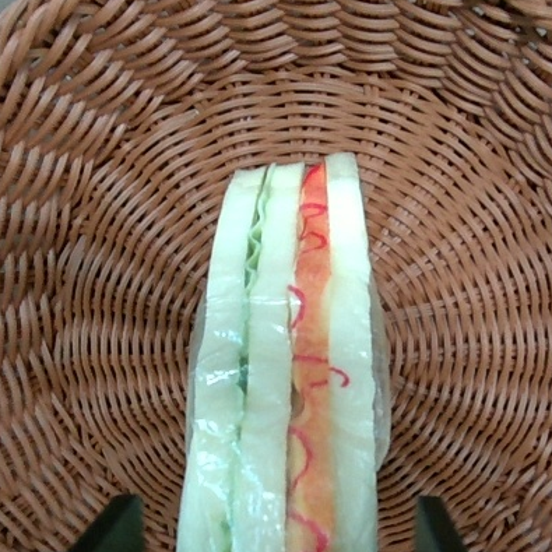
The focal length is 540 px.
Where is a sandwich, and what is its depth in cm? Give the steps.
Location: (281, 415)
Endpoints: (188, 403), (389, 418)
Apparent span = √((389 - 188)² + (418 - 403)²) = 202 px
Real span ≈ 5.6 cm
Distance = focal length · real span / apparent span = 540 · 5.6 / 202 = 15.0 cm
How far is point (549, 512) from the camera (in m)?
0.219
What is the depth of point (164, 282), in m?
0.219
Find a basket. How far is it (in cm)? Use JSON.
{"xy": [542, 248], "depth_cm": 21.4}
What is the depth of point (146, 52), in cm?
18.8
